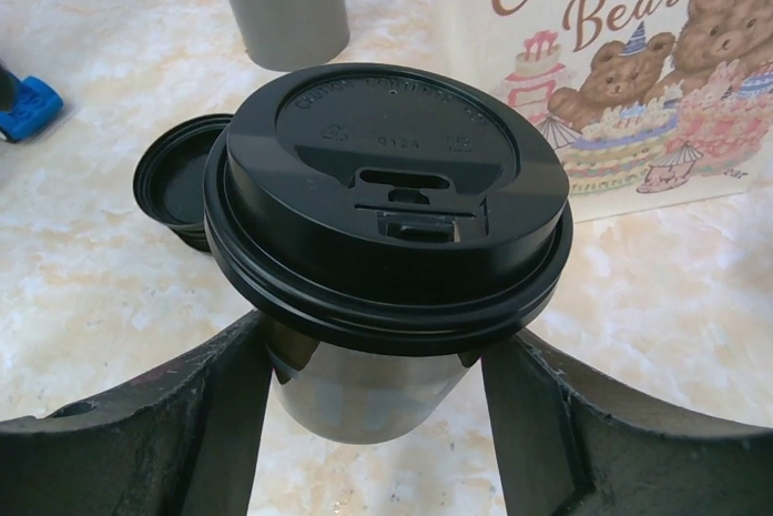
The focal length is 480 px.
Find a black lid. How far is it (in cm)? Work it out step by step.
Location: (386, 183)
Opposite edges: (205, 192), (570, 226)
Span in pixels = √((570 − 205)² + (226 − 192)²) = 367 px
True span ≈ 8.2 cm
Distance from the camera = focal length × true span ÷ span in pixels = 480 × 8.2 ÷ 367 = 10.7 cm
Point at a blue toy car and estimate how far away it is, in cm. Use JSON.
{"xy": [17, 124], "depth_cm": 41.2}
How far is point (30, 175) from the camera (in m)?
0.403
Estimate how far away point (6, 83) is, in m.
0.177
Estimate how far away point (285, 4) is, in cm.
41.0
